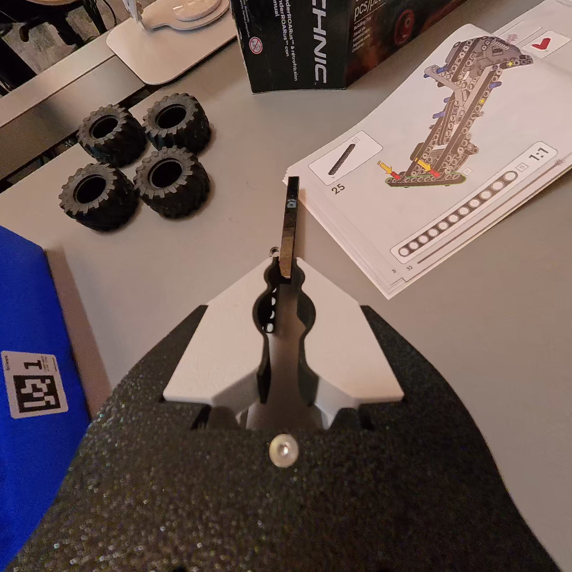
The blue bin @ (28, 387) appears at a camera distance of 0.134 meters.
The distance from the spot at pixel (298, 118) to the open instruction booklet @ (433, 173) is 0.127 meters.
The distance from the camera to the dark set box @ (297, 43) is 0.195 meters.
